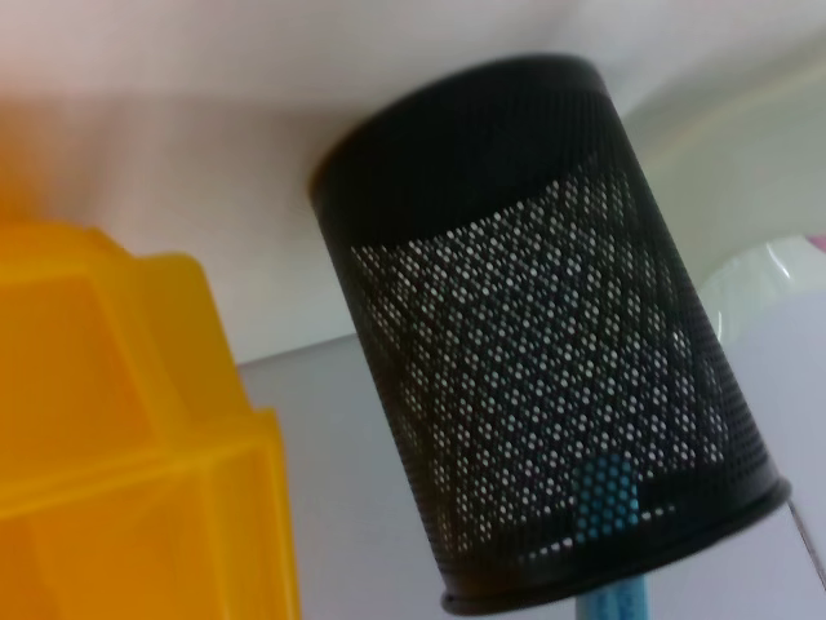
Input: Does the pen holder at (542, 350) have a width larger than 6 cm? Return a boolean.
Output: True
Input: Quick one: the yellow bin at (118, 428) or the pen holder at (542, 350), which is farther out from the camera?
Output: pen holder
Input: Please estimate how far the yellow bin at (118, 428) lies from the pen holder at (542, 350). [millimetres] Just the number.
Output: 82
